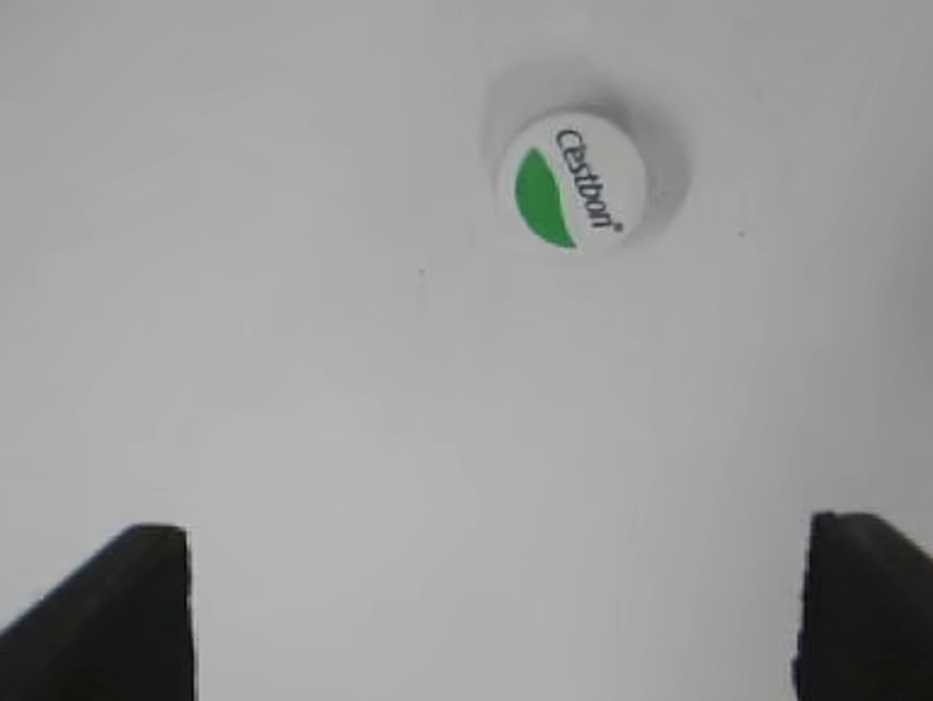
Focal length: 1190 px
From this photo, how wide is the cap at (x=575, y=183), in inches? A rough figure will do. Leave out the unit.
1
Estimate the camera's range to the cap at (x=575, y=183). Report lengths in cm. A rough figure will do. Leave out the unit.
23
